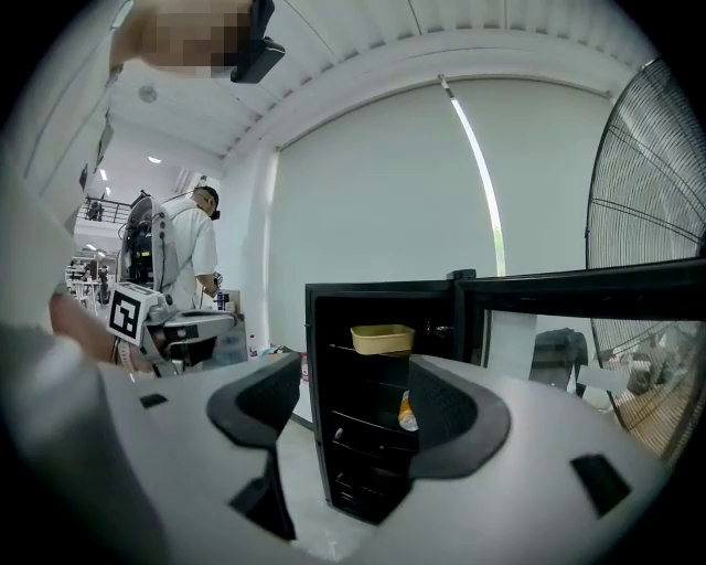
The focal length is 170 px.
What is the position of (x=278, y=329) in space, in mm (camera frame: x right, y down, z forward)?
(-660, 455, 1371)

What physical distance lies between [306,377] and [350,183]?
1.336m

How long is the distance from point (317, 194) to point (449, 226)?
0.961 meters

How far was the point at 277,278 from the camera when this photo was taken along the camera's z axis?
4.543 feet

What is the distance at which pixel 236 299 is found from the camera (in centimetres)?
131.8

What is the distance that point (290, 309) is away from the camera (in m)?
1.292

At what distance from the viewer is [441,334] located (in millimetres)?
315

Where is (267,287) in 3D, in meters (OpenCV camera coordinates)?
(-0.800, 0.086, 1.457)

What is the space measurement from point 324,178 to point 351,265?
732 millimetres

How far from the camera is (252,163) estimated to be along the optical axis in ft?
4.625

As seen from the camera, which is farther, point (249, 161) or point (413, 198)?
point (249, 161)

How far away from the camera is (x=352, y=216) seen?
1.040 metres

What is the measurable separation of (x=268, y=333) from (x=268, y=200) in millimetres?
1315

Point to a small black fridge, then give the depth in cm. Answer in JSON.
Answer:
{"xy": [375, 409], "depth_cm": 55.5}

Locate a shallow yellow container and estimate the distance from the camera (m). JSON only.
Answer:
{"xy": [383, 339], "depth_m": 0.377}

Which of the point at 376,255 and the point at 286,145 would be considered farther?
the point at 286,145

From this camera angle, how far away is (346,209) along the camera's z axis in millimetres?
1060

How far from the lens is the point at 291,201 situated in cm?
133.2

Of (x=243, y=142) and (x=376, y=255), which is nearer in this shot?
(x=376, y=255)

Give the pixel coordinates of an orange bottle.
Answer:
(407, 412)
